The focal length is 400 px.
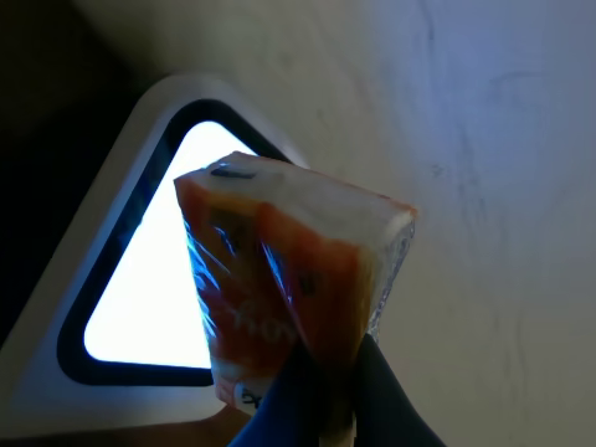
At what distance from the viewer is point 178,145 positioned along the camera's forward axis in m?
0.114

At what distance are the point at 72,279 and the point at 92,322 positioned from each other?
0.046ft

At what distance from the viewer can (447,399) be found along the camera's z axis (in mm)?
392

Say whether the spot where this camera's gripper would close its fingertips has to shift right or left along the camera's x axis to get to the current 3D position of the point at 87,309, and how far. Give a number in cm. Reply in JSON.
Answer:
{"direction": "left", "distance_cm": 6.0}

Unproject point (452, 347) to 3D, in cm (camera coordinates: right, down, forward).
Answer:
(12.9, 10.3, 32.6)

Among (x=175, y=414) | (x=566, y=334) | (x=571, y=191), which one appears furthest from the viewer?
(x=566, y=334)

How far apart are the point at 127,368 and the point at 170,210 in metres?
0.047

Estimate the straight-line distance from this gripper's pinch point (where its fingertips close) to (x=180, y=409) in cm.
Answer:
7.6

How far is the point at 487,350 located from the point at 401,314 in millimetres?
81

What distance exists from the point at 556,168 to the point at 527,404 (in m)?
0.280

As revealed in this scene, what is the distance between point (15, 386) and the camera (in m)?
0.099

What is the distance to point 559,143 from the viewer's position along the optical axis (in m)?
0.182

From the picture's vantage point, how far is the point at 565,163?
0.189m

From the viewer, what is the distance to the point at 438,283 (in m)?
0.271

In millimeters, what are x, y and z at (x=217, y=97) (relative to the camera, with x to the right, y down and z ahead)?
(-23, -37, 121)

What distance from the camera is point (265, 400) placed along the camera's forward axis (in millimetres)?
66

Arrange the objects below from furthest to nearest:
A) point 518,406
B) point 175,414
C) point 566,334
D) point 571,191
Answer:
point 518,406
point 566,334
point 571,191
point 175,414

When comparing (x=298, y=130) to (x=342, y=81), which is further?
(x=298, y=130)

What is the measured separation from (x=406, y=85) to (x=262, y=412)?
15.3 centimetres

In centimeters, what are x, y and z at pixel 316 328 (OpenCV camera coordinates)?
(0.4, 2.1, 7.9)

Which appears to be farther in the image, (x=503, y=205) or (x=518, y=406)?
(x=518, y=406)

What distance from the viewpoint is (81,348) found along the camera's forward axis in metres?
0.107

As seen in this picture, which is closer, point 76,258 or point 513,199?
point 76,258

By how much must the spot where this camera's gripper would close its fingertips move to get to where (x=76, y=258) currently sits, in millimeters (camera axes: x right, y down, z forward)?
(-60, -26, 7)

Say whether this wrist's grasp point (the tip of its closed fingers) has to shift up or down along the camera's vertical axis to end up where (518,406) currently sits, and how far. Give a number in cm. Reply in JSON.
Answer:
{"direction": "down", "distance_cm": 14.3}

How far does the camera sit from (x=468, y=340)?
12.34 inches

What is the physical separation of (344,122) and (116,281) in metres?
0.126
